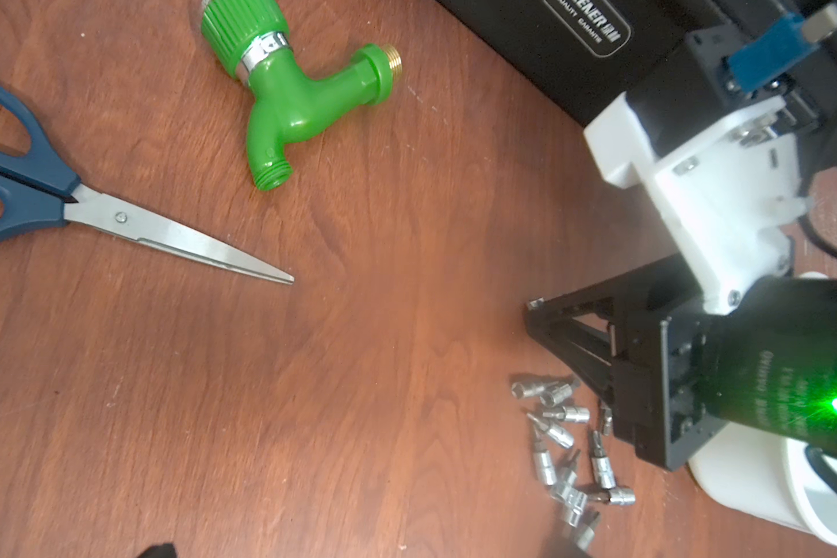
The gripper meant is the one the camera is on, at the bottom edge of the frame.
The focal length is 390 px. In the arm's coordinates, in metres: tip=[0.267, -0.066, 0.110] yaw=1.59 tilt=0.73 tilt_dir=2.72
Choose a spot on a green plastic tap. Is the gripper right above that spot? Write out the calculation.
Green plastic tap: at (299, 105)
Going straight down, the gripper lands at: (289, 484)
Offset right in the picture: about -0.005 m (measured parallel to the ground, though from here the point appears right of the landing spot)
Offset up in the picture: about 0.170 m
Picture right, in the arm's axes = (cos(yaw), sin(yaw)) = (cos(1.59), sin(1.59)) = (-0.019, 1.000)
Picture up, in the arm's axes = (-sin(yaw), cos(yaw)) = (-1.000, -0.019)
Move = offset right * picture right + offset up * picture up = -0.005 * (-0.019, 1.000) + 0.170 * (-1.000, -0.019) = (-0.170, -0.008) m
Goal = tip + move = (0.267, -0.066) + (-0.170, -0.008) = (0.097, -0.074) m
Distance to move = sqrt((-0.170)^2 + (-0.008)^2) = 0.170 m
Lined up (within 0.02 m)? 0.170 >= 0.02, so no
